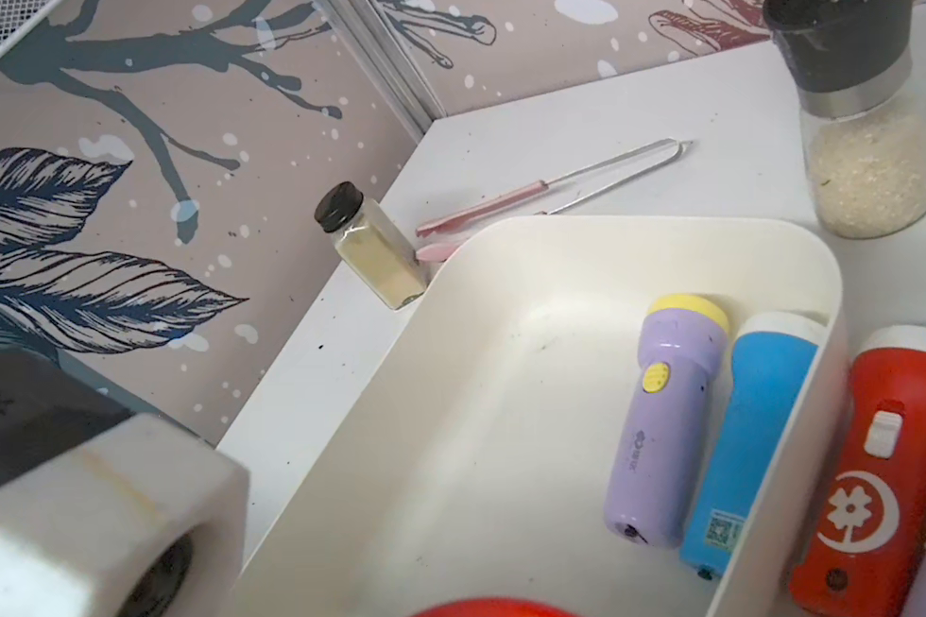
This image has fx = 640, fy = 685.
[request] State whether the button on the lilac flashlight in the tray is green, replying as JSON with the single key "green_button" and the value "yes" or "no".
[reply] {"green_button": "no"}
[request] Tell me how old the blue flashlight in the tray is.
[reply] I can't tell the blue flashlight's age from the photo.
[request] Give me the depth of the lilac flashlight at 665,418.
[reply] Estimated at 0.310 metres.
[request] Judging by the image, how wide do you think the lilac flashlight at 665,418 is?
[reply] It measures about 0.037 metres.
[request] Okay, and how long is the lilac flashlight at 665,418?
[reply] About 0.120 metres, I think.
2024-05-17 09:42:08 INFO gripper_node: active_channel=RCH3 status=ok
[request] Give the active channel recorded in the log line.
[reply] The active channel is RCH3.
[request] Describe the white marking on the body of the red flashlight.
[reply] It is a simple flower partly encircled by a curved crescent shape.
